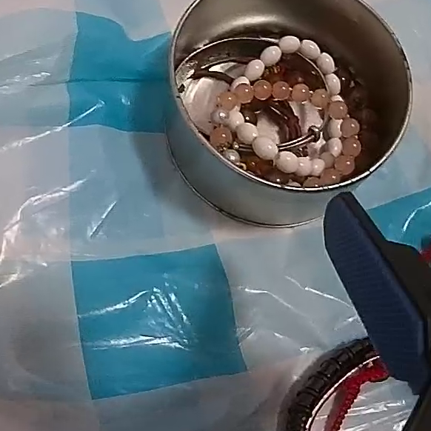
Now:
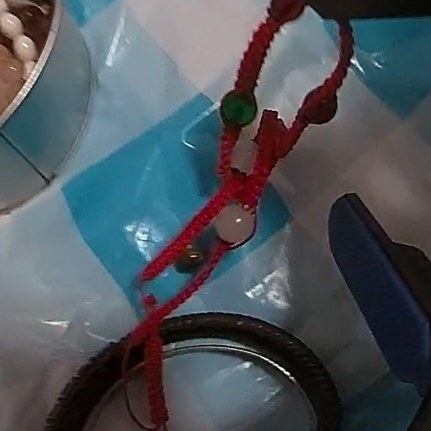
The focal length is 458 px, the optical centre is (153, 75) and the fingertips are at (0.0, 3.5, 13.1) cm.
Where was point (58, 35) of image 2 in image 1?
[408, 120]
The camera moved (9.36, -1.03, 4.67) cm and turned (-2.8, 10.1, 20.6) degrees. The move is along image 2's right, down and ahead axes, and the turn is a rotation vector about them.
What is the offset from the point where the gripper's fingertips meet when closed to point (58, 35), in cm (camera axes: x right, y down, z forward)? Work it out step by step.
Match in image 1: (408, 120)
Lens distortion: too large to triangulate
Depth: about 12.3 cm
Right of the camera = (x - centre x) * depth / focal length = (58 - 153) * 12.3 / 458 = -2.6 cm
Down from the camera = (y - centre y) * depth / focal length = (35 - 75) * 12.3 / 458 = -1.1 cm
From the fingertips = (right, down, depth) - fingertips = (-2.6, -1.1, 12.3) - (0.0, 3.5, 13.1) = (-2.6, -4.6, -0.8) cm
Between the fingers? no
